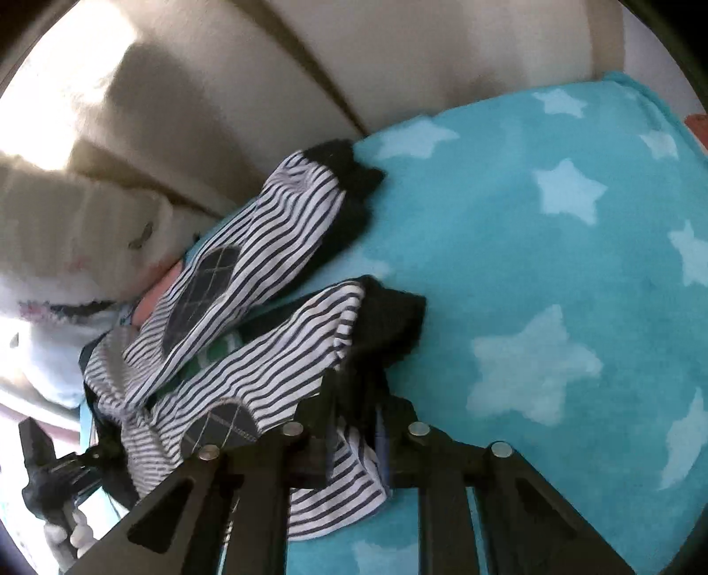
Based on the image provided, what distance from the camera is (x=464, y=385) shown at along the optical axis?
11.8 centimetres

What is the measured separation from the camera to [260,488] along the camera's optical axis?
0.053 m

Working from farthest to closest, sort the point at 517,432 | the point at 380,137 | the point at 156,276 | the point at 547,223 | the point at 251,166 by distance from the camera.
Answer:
the point at 156,276 → the point at 251,166 → the point at 380,137 → the point at 547,223 → the point at 517,432

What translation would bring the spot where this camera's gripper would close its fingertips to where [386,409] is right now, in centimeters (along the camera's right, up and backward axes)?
(1.1, -0.1, 3.9)

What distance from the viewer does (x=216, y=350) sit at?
17.5 centimetres

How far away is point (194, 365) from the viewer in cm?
18.1

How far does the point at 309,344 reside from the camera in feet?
0.443

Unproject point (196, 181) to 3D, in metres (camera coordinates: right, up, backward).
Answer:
(-0.146, 0.116, -0.208)

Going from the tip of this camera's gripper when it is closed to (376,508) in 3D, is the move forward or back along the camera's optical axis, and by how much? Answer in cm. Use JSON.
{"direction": "back", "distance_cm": 2.9}

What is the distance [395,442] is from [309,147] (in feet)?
0.768

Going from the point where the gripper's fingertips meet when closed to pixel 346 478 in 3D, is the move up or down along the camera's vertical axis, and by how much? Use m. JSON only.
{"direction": "down", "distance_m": 0.046}

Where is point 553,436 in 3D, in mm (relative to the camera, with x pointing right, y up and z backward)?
(95, -62, -90)

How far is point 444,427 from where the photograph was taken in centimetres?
11.5

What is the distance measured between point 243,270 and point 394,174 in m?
0.119

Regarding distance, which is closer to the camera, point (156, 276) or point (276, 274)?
point (276, 274)

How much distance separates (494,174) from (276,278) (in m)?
0.155

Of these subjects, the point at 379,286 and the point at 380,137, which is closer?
the point at 379,286

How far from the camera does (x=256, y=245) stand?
0.155 meters

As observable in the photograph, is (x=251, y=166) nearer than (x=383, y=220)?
No

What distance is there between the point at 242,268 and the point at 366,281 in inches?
2.91

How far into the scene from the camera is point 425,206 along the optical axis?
156 millimetres

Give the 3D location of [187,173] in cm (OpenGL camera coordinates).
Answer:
(-14.9, 12.0, -19.5)

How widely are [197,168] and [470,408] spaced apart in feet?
0.903

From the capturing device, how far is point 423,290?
0.464ft

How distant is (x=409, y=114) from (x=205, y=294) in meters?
0.233

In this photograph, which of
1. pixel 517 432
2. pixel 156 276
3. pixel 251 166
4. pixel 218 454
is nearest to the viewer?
pixel 218 454

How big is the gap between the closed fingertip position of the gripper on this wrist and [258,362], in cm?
6.1
